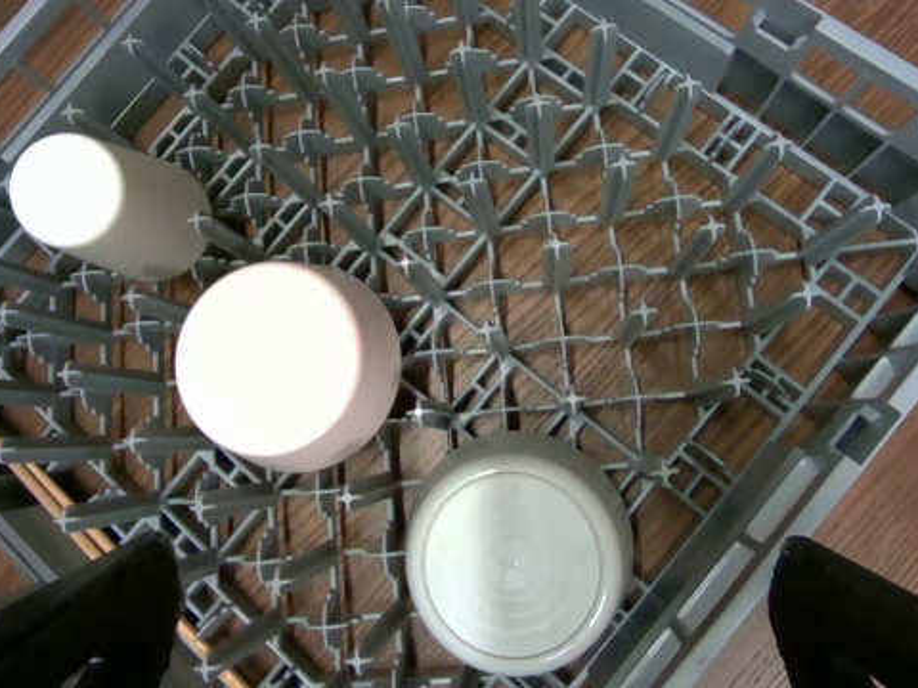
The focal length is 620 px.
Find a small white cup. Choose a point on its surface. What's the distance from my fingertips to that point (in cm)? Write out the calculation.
Where the fingertips would meet: pixel (471, 568), depth ≈ 9.5 cm
Small white cup: pixel (106, 201), depth ≈ 30.3 cm
Ahead = object depth − fingertip depth = 30.3 − 9.5 = 20.8 cm
Right of the fingertips ≈ -18.0 cm
Down from the fingertips ≈ -10.4 cm
Total distance = √(ahead² + right² + down²) = √(20.8² + (-18.0)² + (-10.4)²) = 29.4 cm
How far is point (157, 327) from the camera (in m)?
0.397
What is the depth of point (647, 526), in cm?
35.8
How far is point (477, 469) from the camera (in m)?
0.286
